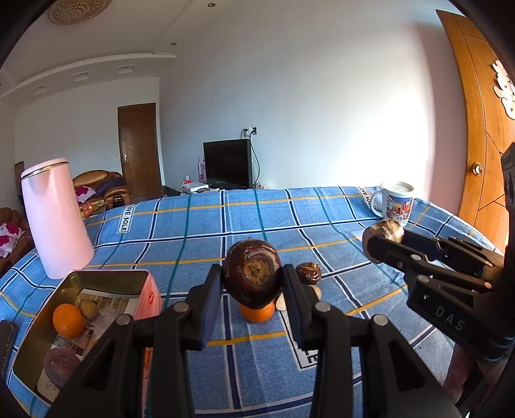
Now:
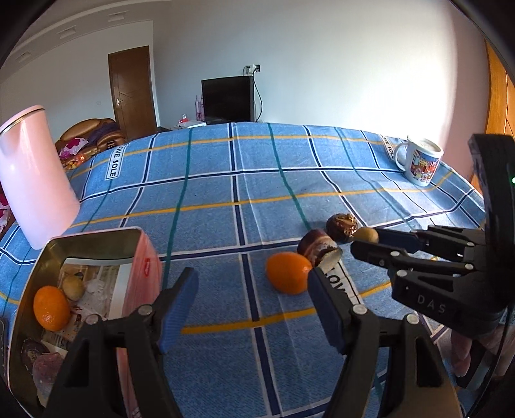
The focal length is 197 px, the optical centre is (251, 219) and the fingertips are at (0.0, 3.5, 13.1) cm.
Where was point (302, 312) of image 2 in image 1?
[264, 335]
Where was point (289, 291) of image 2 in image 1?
[256, 320]
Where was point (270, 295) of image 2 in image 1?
[241, 323]
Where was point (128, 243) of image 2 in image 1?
[136, 283]
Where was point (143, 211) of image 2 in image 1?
[149, 261]
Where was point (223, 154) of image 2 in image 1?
[215, 218]
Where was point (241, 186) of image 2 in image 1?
[229, 245]
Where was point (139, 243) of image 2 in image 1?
[146, 282]
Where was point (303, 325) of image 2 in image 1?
[264, 345]
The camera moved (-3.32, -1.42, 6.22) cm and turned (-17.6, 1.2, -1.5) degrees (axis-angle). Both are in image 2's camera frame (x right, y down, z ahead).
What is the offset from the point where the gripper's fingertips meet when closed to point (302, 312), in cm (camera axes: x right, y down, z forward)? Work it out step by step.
In image 1: (264, 335)
Lens distortion: too large to triangulate
Estimated depth ~ 14.2 cm
Right of the camera ~ 4.0 cm
Down from the camera ~ 7.4 cm
Offset = (right, down, depth) - fingertips = (4.0, 7.4, 14.2) - (0.0, 3.5, 13.1) = (4.0, 3.9, 1.1) cm
Would closing now pinch that exact spot? no
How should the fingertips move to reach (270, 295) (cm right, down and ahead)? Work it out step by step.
In image 1: (241, 323)
Lens distortion: too large to triangulate
Estimated depth ~ 15.6 cm
Right of the camera ~ 1.6 cm
Down from the camera ~ 6.4 cm
Offset = (right, down, depth) - fingertips = (1.6, 6.4, 15.6) - (0.0, 3.5, 13.1) = (1.6, 2.9, 2.5) cm
Would closing now pinch that exact spot? no
